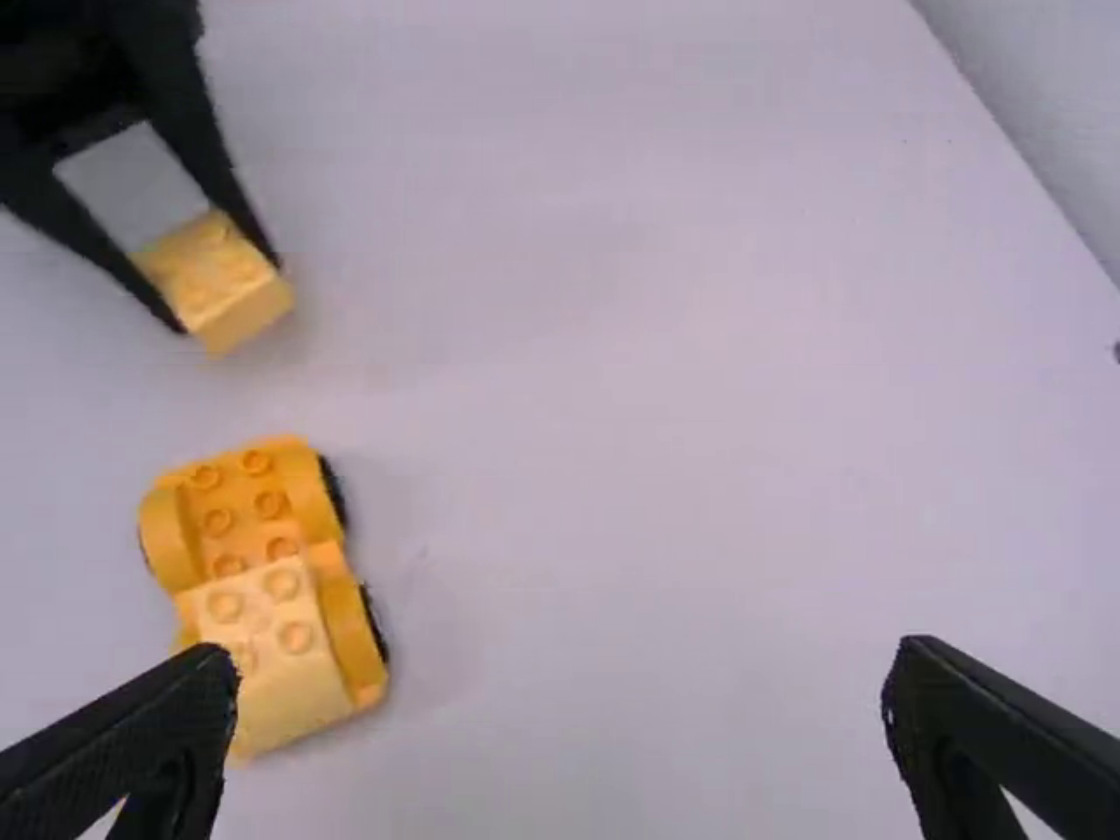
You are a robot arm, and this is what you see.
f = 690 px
If fog creeps into the image from the top edge, which of the yellow car or the yellow block @ (219, 284) is swallowed first?
A. the yellow car B. the yellow block
Answer:
B.
Scanning this photo from bottom to top, which of the yellow block @ (219, 284) or the yellow car do you reach last?
A. the yellow car B. the yellow block
Answer:
B.
